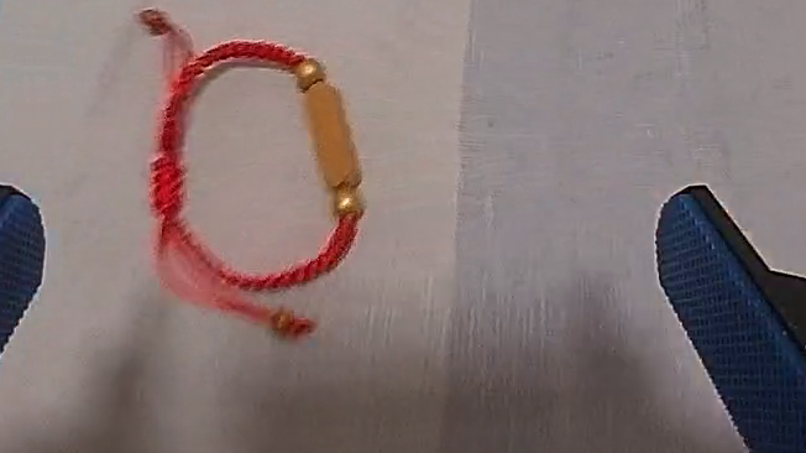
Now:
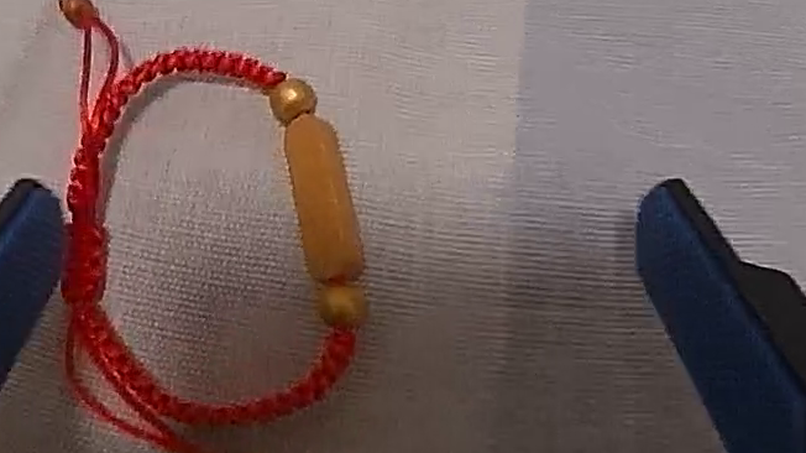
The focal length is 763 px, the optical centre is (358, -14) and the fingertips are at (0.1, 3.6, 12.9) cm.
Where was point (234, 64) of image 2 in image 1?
[269, 52]
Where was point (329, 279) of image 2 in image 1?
[337, 186]
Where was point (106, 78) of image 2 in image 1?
[179, 65]
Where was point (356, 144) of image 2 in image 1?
[354, 99]
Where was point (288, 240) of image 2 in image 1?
[309, 164]
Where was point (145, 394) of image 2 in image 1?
[213, 271]
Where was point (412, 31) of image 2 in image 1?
[393, 21]
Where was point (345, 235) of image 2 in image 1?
[347, 158]
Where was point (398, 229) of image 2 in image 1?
[384, 154]
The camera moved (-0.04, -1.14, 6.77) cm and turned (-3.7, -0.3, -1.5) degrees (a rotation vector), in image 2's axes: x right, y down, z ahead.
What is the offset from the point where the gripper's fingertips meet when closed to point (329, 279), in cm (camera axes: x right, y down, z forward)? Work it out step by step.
Same point in image 1: (337, 186)
Lens distortion: small
Without the rotation = (337, 186) rotated by (3.7, 0.3, 1.5) degrees = (337, 134)
Shift in y = 134 - 279 = -145 px
Pixels from centre = 134 - (-14) = 148 px
Depth = (focal length * move down - pixels from centre * move ahead) / shift = (763 * (-1.14) - 148 * 6.77) / (-145) = (-869.82 - 1001.96) / (-145) = -1871.78 / (-145) = 12.9 cm
Right of the camera ~ -0.5 cm
Down from the camera ~ 5.2 cm
From the fingertips = (right, down, depth) - fingertips = (-0.5, 5.2, 12.9) - (0.1, 3.6, 12.9) = (-0.6, 1.6, 0.0) cm
Between the fingers? maybe
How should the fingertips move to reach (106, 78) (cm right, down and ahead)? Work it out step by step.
Same point in image 1: (179, 65)
Lens distortion: small
Without the rotation = (179, 65) rotated by (3.7, 0.3, 1.5) degrees = (183, 11)
Shift in x = 183 - 106 = 77 px
Pixels from centre = 183 - 358 = -175 px
Depth = (focal length * move right - pixels from centre * move ahead) / shift = (763 * (-0.04) - (-175) * 6.77) / 77 = (-30.52 - (-1184.75)) / 77 = 1154.23 / 77 = 15.0 cm
Right of the camera ~ -5.1 cm
Down from the camera ~ 1.9 cm
From the fingertips = (right, down, depth) - fingertips = (-5.1, 1.9, 15.0) - (0.1, 3.6, 12.9) = (-5.2, -1.7, 2.1) cm
Between the fingers? no
